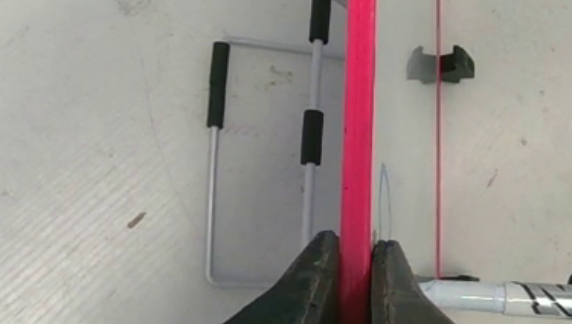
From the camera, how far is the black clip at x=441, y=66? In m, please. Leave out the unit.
0.456
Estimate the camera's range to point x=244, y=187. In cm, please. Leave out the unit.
41.5
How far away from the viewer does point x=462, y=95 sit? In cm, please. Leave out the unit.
46.5
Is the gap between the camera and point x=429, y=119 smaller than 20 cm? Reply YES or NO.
NO
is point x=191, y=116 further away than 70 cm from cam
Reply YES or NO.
NO
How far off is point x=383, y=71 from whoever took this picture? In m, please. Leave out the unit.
0.453
